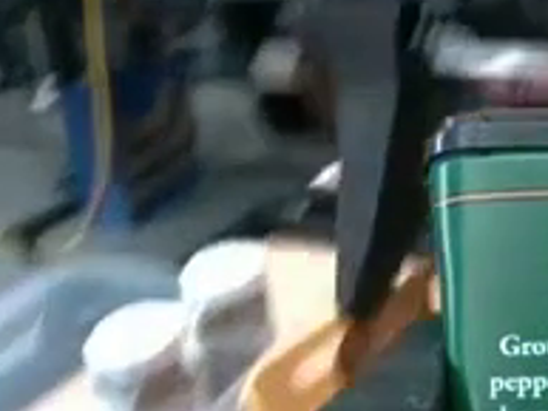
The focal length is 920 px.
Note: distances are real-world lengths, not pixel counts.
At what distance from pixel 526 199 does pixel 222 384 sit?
0.47m

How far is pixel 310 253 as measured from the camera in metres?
0.79

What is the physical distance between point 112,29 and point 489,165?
2.66m

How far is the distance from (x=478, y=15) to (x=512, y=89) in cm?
2.1

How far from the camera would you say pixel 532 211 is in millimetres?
86

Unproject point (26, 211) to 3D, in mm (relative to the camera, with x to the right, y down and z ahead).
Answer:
(-852, 21, 3501)

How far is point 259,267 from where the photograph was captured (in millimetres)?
538

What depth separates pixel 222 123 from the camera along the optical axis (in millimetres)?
3850

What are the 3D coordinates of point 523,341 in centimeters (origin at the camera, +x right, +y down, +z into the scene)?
(2.4, 1.3, 8.4)

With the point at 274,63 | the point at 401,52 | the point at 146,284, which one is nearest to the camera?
the point at 401,52

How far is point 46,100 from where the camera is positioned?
4.72 m

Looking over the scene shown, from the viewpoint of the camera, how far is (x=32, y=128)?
4.39m

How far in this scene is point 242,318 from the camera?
53.1 centimetres

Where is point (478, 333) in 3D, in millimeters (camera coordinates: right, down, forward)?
(19, 12, 85)

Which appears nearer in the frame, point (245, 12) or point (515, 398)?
point (515, 398)

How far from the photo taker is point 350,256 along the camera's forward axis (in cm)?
19.6

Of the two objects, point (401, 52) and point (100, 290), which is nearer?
point (401, 52)

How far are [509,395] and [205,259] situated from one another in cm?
47.2

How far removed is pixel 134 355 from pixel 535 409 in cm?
39.9

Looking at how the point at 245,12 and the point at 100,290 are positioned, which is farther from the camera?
the point at 100,290

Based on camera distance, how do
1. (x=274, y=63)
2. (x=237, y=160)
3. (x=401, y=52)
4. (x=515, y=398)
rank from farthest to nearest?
(x=237, y=160), (x=274, y=63), (x=401, y=52), (x=515, y=398)

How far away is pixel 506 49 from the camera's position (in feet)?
0.75

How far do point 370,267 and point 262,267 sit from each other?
34.5 cm
